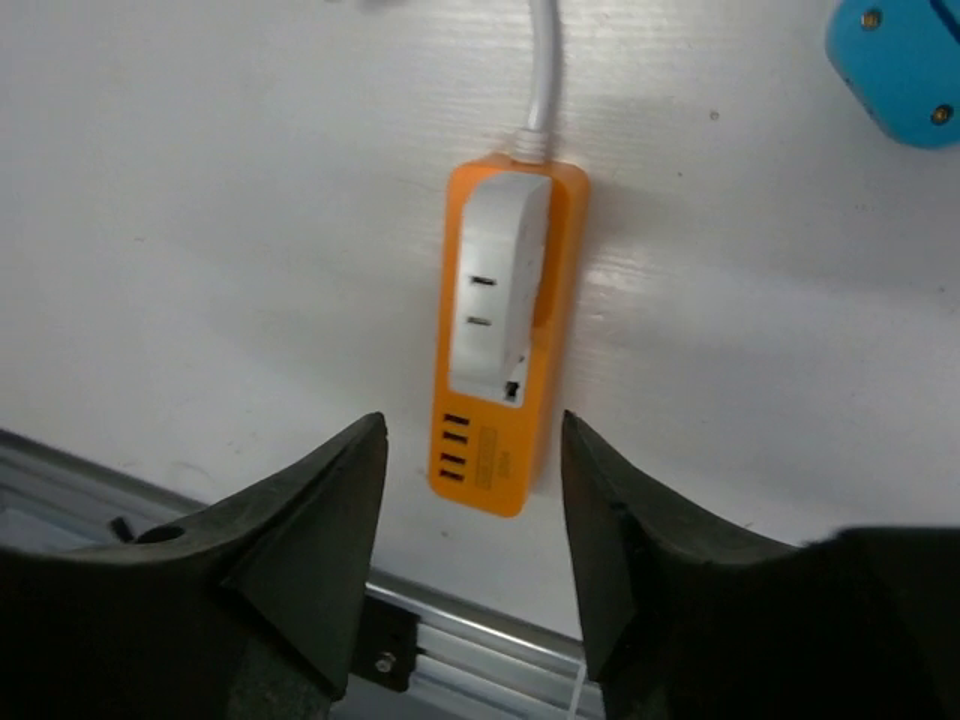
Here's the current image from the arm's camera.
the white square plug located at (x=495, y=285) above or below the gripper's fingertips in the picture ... Above.
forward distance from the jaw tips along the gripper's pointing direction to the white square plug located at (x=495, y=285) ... 44 mm.
